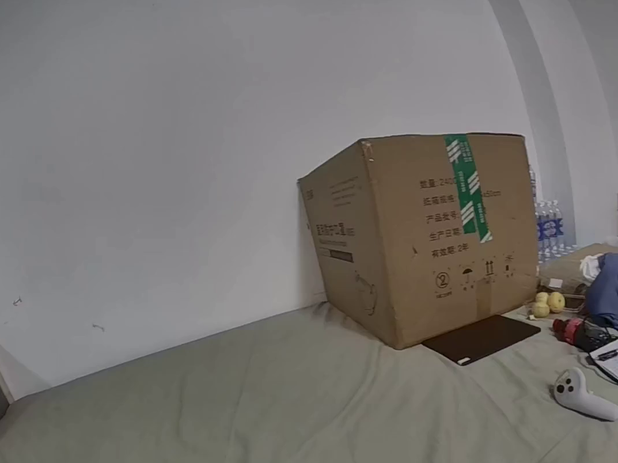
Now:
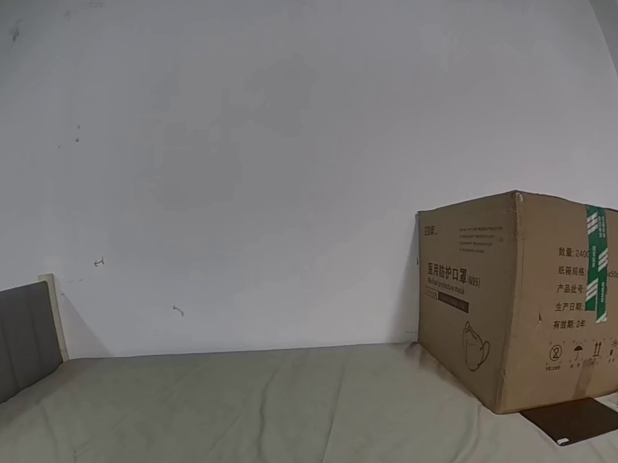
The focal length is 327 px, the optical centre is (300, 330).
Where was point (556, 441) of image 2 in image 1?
[457, 362]
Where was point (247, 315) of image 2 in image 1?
[160, 315]
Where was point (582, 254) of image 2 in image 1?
[447, 182]
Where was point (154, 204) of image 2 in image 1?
[53, 233]
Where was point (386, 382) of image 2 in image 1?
[293, 344]
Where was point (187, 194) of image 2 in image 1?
[80, 216]
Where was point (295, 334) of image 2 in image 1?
[209, 321]
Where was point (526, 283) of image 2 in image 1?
[392, 222]
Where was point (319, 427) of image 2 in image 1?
[229, 399]
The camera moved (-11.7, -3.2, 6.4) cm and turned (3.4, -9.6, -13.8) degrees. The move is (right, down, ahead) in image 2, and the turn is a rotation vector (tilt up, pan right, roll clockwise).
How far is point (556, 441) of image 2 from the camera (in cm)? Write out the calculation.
Same point in image 1: (457, 362)
Lens distortion: too large to triangulate
Estimated depth ≈ 50.9 cm
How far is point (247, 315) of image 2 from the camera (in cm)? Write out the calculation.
Same point in image 1: (160, 315)
Lens distortion: too large to triangulate
Estimated depth ≈ 120.5 cm
